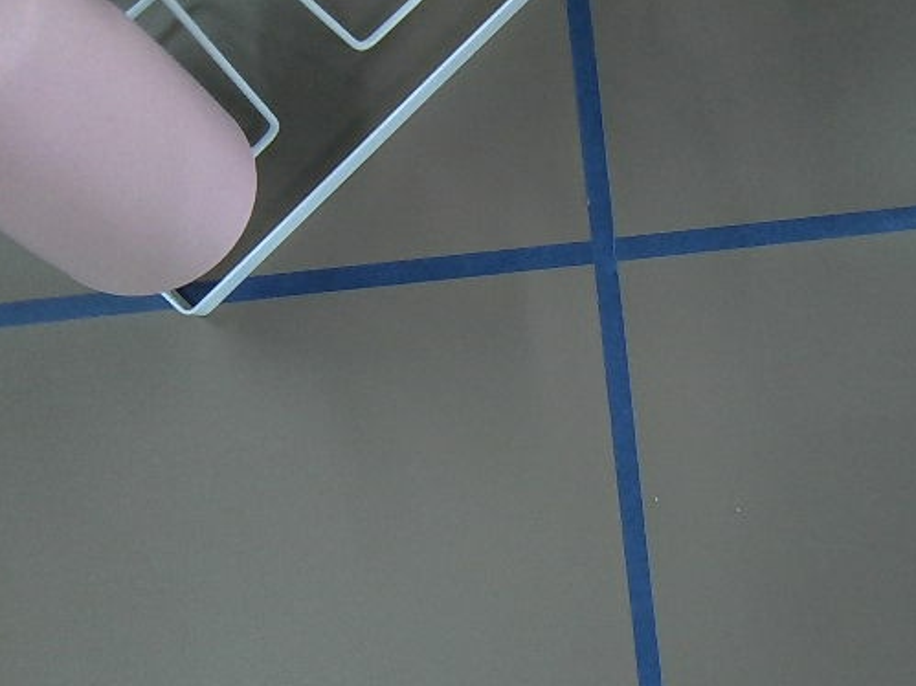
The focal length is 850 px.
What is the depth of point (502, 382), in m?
0.360
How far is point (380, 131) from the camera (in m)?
0.350
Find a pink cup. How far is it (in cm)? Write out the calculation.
Position in the image: (96, 120)
Endpoints: (7, 234), (149, 38)
Apparent size = √((149 − 7)² + (234 − 38)²) = 242 px
True size ≈ 6.9 cm
Distance from the camera = focal length × true size / apparent size = 850 × 6.9 / 242 = 24.2 cm
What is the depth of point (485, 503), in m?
0.362
